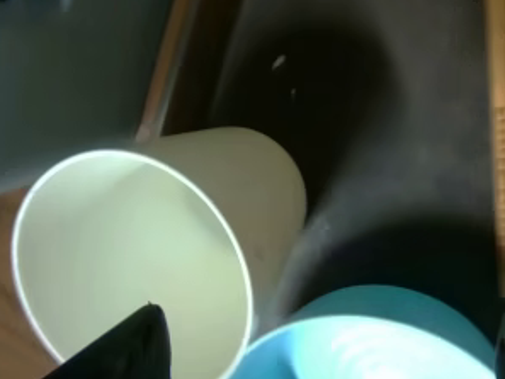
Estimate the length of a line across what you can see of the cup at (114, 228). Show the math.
Actual size ≈ 7.4 cm
Opposite edges: (29, 192), (271, 295)
Apparent size = √((271 - 29)² + (295 - 192)²) = 263 px
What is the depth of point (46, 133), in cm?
17.9
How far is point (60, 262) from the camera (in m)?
0.174
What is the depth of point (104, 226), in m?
0.187
